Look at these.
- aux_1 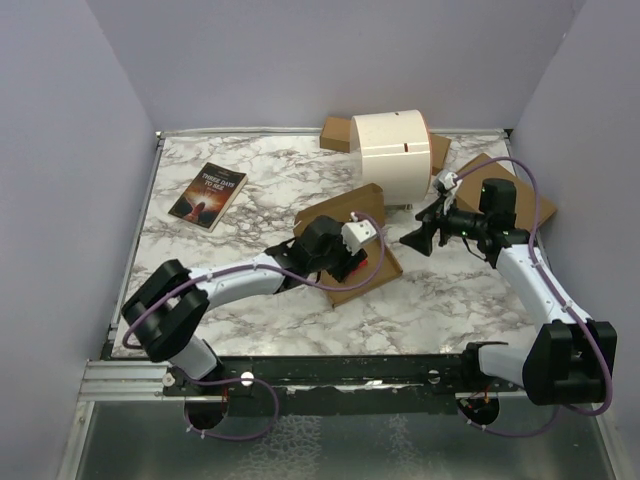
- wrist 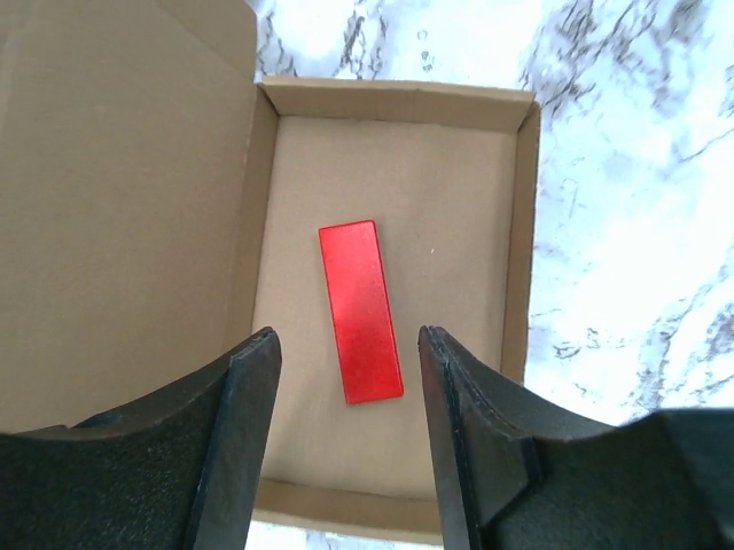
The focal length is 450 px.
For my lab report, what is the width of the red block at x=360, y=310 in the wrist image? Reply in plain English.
Probably around 28 mm.
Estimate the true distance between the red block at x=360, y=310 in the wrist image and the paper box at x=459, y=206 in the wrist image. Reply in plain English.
It comes to 75 mm.
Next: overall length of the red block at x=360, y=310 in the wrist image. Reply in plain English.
Approximately 85 mm.
